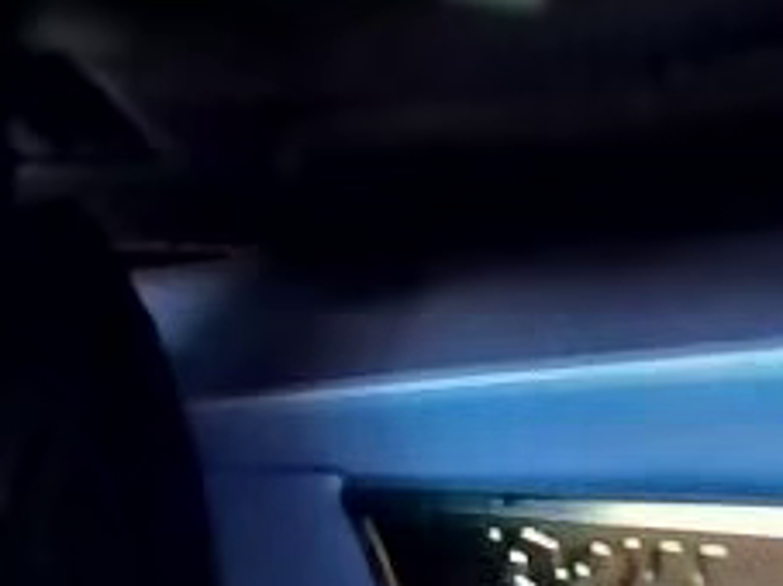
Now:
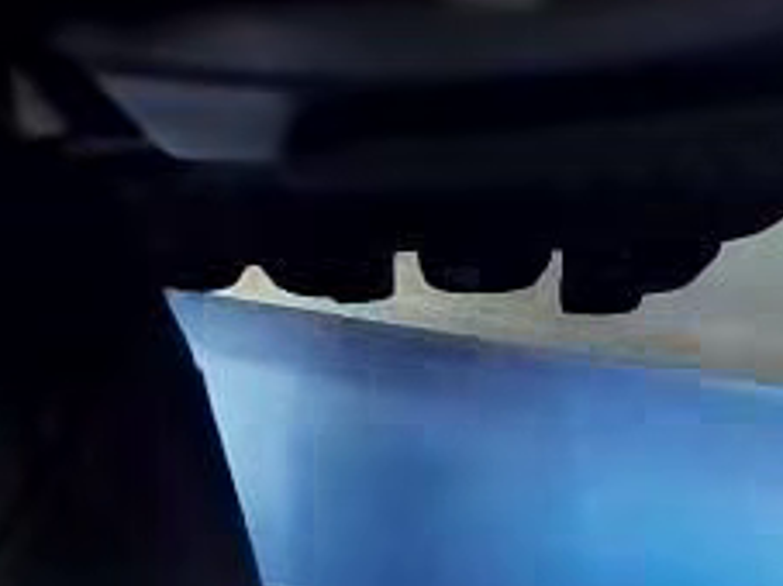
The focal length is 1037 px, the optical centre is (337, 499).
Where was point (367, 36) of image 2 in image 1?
on the gripper
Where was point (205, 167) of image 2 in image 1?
on the gripper
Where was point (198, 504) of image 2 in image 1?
on the gripper
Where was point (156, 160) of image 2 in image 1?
on the gripper
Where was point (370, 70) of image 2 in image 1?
on the gripper
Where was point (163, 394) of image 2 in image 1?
on the gripper
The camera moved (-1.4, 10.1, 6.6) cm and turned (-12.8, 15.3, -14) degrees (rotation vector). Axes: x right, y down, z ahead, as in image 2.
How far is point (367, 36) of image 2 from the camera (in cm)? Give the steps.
In image 1: it moves with the camera, so can't triangulate
Estimated depth: about 5.2 cm
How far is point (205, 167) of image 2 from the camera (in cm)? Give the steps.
In image 1: it moves with the camera, so can't triangulate
Estimated depth: about 6.4 cm
